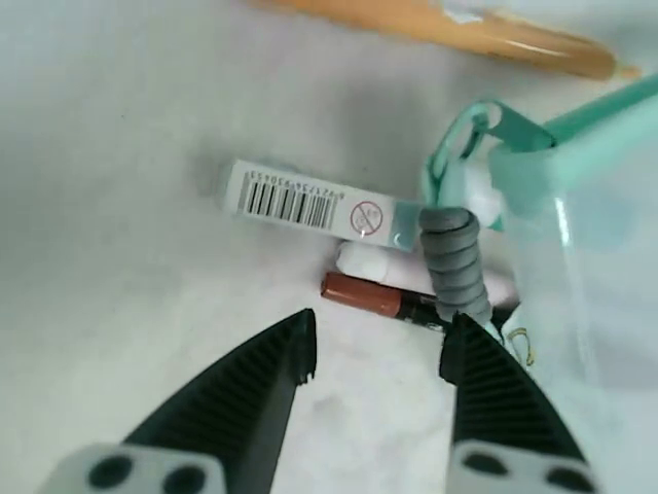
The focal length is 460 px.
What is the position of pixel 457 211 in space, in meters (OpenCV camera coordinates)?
(0.036, -0.011, 0.143)

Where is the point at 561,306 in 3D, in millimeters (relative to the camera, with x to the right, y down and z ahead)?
(85, 22, 178)

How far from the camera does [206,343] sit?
15.4 cm

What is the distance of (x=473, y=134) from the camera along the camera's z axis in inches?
5.90

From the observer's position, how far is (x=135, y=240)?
145 millimetres

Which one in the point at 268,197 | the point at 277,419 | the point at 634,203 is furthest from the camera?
the point at 634,203

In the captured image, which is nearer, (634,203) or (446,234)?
(446,234)

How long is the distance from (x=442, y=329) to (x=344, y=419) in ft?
0.158

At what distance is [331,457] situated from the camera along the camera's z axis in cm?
17.0

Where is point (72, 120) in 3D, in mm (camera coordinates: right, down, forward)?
(-78, -37, 137)

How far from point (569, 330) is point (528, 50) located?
105mm

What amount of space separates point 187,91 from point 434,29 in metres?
0.082

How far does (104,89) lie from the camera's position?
0.138 m

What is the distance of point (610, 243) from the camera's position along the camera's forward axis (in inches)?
7.11

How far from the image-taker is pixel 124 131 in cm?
14.0

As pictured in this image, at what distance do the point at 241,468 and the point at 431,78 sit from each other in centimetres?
13.4

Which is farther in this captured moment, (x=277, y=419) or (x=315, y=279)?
(x=315, y=279)

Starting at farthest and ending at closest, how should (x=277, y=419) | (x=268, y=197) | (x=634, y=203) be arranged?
(x=634, y=203), (x=268, y=197), (x=277, y=419)

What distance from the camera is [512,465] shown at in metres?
0.075

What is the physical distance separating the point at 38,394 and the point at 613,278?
0.680ft

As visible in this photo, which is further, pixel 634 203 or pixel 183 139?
pixel 634 203

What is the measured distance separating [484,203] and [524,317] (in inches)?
1.96

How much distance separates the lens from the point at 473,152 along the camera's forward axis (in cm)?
15.3
